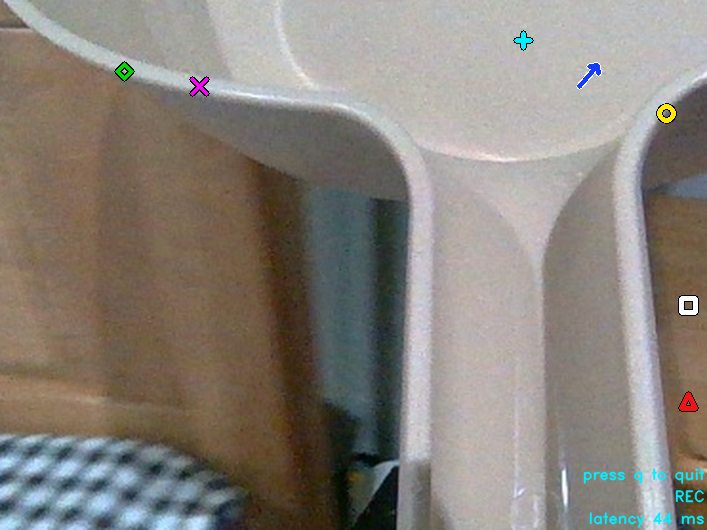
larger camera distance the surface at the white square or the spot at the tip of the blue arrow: surface at the white square
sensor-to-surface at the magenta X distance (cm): 11.1
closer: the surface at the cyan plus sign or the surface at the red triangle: surface at the cyan plus sign
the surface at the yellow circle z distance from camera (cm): 9.2
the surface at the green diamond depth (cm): 11.5
